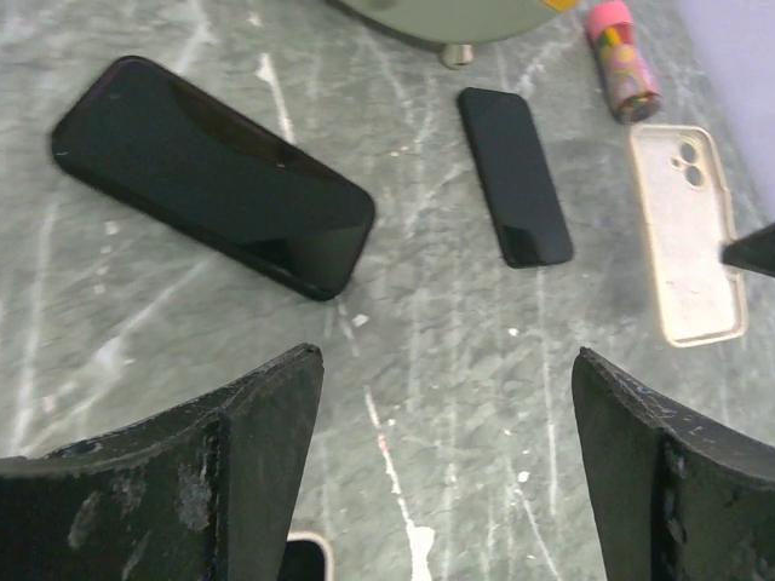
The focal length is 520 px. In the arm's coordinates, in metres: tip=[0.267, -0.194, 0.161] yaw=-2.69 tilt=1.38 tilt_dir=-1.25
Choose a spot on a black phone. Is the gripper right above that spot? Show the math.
Black phone: at (153, 142)
Where the gripper would land: (289, 433)
Error right in the picture ≈ -0.093 m
Error up in the picture ≈ 0.126 m
Picture right, in the arm's axes = (cos(yaw), sin(yaw)) = (cos(-2.69), sin(-2.69)) = (-0.900, -0.436)
Picture up, in the arm's axes = (-sin(yaw), cos(yaw)) = (0.436, -0.900)
Move = error right * picture right + error up * picture up = -0.093 * (-0.900, -0.436) + 0.126 * (0.436, -0.900) = (0.139, -0.073) m
Target = tip + move = (0.267, -0.194) + (0.139, -0.073) = (0.406, -0.267) m
Length of the move = sqrt(0.139^2 + (-0.073)^2) = 0.157 m
Lined up (within 0.02 m)? 0.157 >= 0.02, so no
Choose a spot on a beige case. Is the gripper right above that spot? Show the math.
Beige case: at (684, 196)
Where the gripper would land: (289, 433)
Error right in the picture ≈ 0.214 m
Error up in the picture ≈ 0.170 m
Picture right, in the arm's axes = (cos(yaw), sin(yaw)) = (cos(-2.69), sin(-2.69)) = (-0.900, -0.436)
Picture up, in the arm's axes = (-sin(yaw), cos(yaw)) = (0.436, -0.900)
Move = error right * picture right + error up * picture up = 0.214 * (-0.900, -0.436) + 0.170 * (0.436, -0.900) = (-0.118, -0.246) m
Target = tip + move = (0.267, -0.194) + (-0.118, -0.246) = (0.149, -0.440) m
Length of the move = sqrt((-0.118)^2 + (-0.246)^2) = 0.273 m
Lined up (within 0.02 m)? 0.273 >= 0.02, so no
